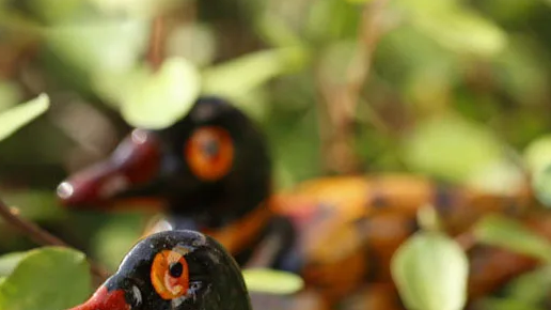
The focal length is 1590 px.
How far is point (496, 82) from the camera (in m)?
0.26
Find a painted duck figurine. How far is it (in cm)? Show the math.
Pixel: (297, 221)
Endpoints: (75, 174), (536, 264)
Size in pixels = √((536 − 75)² + (264 − 174)²) = 470 px
Physical size ≈ 6.0 cm
Depth = focal length × physical size ÷ size in pixels = 1590 × 6.0 ÷ 470 = 20.3 cm
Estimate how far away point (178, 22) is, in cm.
26.3
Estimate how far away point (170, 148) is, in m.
0.20
